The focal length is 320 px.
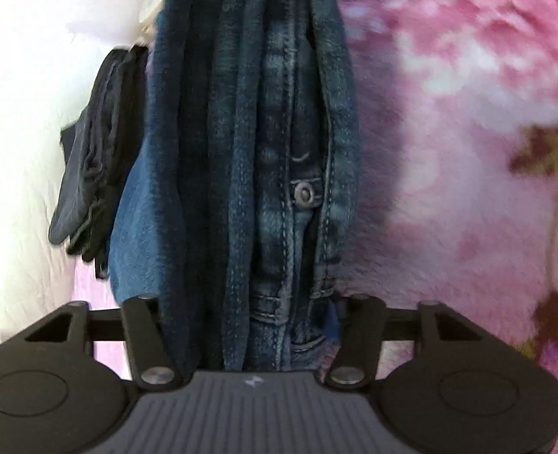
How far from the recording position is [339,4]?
0.177 meters

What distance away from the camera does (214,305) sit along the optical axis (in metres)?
0.103

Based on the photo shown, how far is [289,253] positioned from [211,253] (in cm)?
2.5

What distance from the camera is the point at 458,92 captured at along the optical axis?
11.8 cm

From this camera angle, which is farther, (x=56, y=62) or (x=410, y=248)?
(x=56, y=62)

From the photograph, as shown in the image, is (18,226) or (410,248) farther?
(18,226)

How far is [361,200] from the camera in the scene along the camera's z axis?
14.9 cm

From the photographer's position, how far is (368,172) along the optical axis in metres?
0.148

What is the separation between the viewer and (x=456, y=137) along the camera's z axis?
118 millimetres

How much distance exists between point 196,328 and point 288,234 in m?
0.041

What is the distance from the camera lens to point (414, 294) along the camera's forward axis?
12.4 centimetres

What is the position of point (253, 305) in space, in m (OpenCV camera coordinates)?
(-0.008, 0.025, 0.103)

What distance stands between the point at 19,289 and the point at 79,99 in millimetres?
486

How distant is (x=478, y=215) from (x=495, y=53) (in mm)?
73

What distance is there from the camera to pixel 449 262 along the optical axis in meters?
0.115

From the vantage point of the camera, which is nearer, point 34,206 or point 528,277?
point 528,277

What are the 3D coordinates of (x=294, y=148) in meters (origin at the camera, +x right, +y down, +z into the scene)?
(0.005, -0.025, 0.102)
